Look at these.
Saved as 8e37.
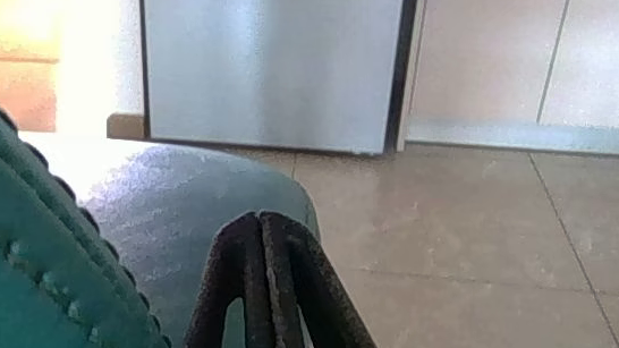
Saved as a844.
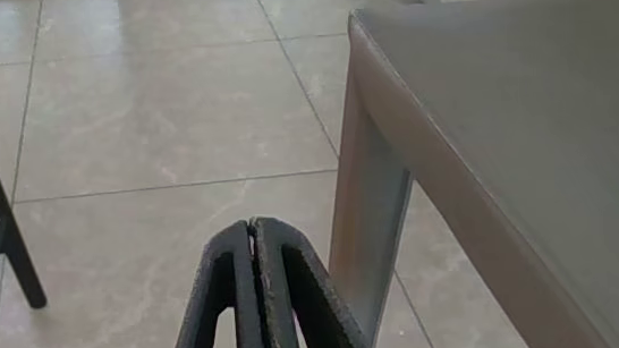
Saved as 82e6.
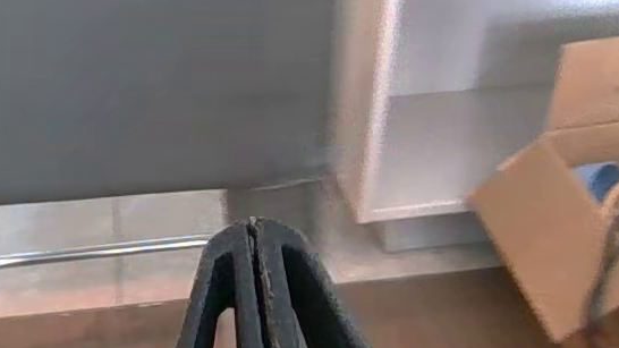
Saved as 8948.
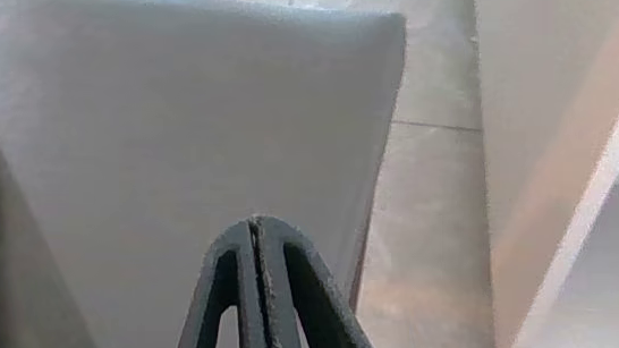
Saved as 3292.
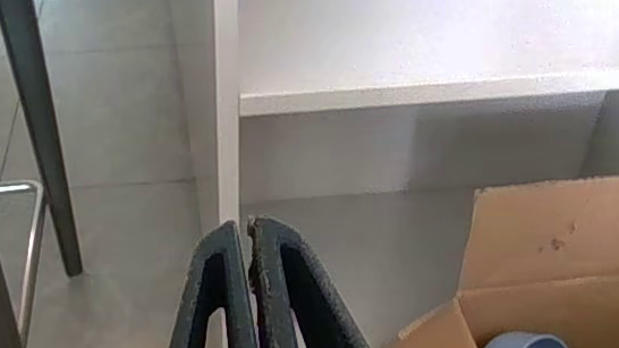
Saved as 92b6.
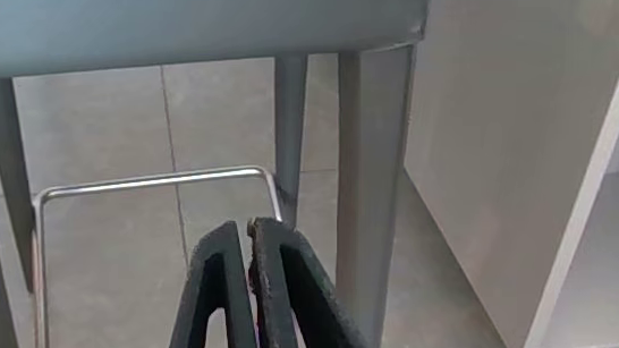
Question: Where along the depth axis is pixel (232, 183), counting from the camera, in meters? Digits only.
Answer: 1.3

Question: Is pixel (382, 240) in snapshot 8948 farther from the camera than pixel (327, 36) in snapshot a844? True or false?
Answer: false

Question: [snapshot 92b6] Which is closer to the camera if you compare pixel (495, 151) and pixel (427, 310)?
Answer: pixel (495, 151)

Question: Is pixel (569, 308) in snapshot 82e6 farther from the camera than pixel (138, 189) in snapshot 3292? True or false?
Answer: false

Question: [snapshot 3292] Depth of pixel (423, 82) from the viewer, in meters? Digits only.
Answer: 0.6

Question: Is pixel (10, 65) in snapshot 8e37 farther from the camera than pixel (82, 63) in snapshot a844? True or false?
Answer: true

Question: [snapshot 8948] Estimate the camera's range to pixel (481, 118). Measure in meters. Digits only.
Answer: 1.4

